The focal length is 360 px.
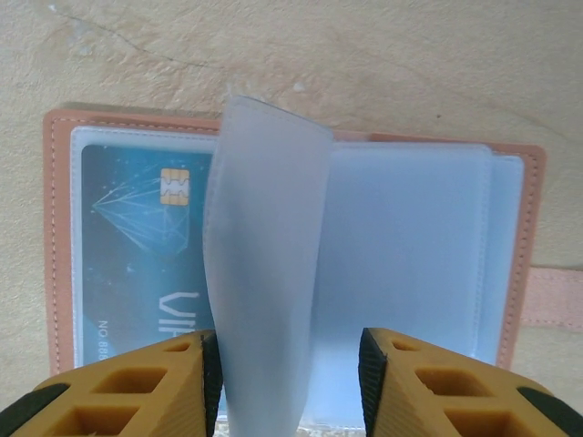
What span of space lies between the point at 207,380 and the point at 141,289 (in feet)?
0.16

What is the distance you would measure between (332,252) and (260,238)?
0.03 metres

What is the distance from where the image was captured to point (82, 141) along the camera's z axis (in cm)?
10.9

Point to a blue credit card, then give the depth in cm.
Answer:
(136, 237), 11.3 cm

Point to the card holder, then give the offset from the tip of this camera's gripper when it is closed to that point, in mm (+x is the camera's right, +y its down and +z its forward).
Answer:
(520, 273), offset (80, -14, 31)

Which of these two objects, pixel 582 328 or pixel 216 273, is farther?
pixel 582 328

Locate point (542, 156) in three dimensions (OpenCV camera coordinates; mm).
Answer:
(85, -20, 120)

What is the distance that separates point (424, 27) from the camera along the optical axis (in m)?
0.11

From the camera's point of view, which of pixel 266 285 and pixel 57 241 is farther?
pixel 57 241

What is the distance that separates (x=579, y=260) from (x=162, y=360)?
0.14 meters

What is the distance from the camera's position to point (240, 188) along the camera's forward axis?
9.6 centimetres

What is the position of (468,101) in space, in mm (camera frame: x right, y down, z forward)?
(59, -38, 117)

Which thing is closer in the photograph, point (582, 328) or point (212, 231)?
point (212, 231)

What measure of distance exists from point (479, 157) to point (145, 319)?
119 mm

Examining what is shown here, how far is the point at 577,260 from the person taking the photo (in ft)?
0.41

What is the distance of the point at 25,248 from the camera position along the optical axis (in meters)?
0.12

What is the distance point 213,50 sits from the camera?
0.11 meters

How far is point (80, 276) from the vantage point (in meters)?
0.12

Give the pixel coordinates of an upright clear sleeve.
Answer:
(264, 228)

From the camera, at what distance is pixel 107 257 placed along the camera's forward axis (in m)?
0.11
